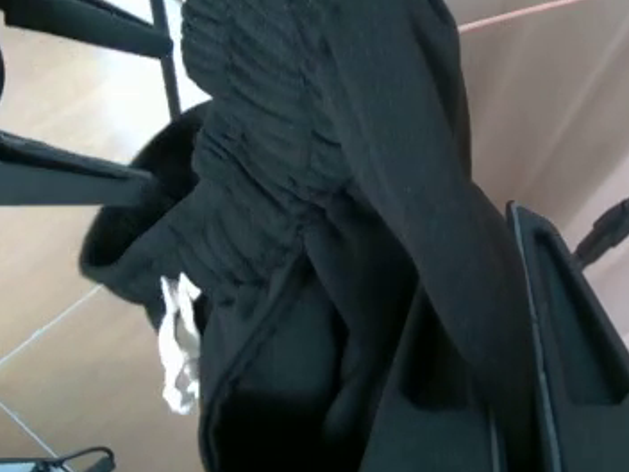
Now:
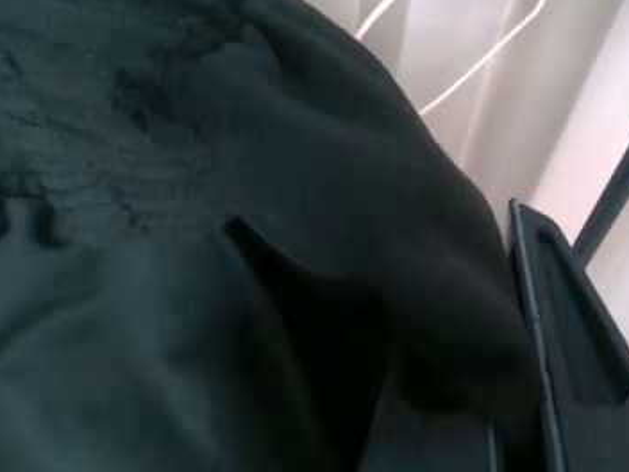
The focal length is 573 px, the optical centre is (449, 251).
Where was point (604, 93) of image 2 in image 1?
out of view
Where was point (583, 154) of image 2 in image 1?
out of view
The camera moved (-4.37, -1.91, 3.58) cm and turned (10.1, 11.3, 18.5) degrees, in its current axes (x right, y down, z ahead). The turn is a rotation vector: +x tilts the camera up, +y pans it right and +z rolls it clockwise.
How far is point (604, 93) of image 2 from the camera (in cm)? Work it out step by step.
Match in image 1: out of view, so can't triangulate
Depth by eye ≈ 63.8 cm
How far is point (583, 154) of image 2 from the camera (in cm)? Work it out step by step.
Match in image 1: out of view, so can't triangulate
Depth by eye ≈ 70.5 cm
